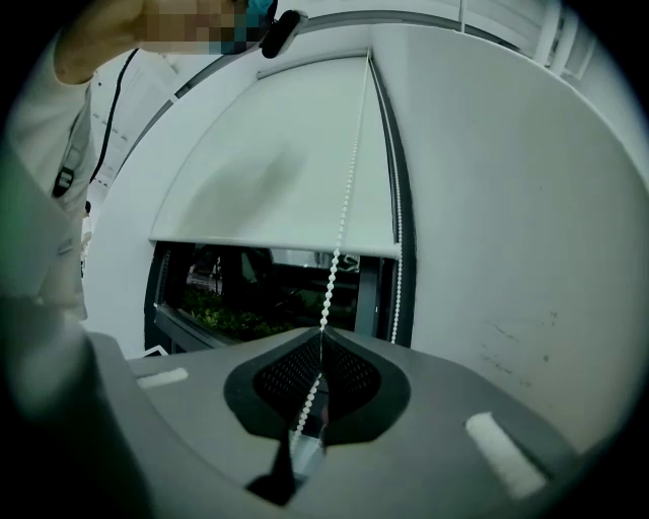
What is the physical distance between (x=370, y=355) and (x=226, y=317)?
91.2 cm

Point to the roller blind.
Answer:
(273, 171)

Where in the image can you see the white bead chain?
(342, 228)

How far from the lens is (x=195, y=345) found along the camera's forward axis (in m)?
0.298

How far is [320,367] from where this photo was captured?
10.0 cm

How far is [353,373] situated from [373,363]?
0.064ft

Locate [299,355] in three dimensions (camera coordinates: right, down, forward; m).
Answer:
(-0.014, 0.057, 0.079)

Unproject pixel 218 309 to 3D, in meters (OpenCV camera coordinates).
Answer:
(-0.612, 0.309, 0.757)

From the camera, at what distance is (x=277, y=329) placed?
0.679m

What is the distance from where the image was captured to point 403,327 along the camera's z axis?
185 mm

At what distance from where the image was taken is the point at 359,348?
72mm

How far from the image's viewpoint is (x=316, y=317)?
60.2 cm

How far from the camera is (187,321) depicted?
0.320 meters

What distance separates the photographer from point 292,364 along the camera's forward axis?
0.238 ft

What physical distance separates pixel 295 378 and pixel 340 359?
2.9 cm
